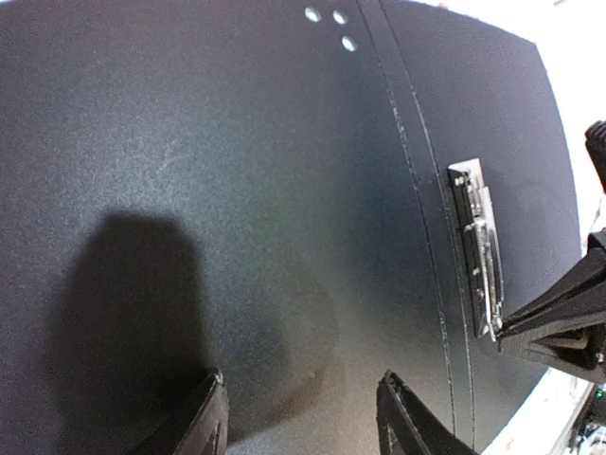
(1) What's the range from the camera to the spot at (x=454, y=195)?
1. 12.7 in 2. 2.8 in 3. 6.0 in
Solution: 3
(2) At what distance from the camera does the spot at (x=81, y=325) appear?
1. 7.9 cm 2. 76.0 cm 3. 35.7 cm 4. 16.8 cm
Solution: 1
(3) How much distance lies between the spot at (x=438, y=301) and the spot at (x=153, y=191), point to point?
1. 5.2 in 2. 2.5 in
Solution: 1
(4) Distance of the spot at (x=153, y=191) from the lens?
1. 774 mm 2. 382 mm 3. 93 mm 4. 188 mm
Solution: 3
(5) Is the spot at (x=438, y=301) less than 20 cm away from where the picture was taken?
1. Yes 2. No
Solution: 1
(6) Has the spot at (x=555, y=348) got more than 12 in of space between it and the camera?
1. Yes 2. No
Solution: 2
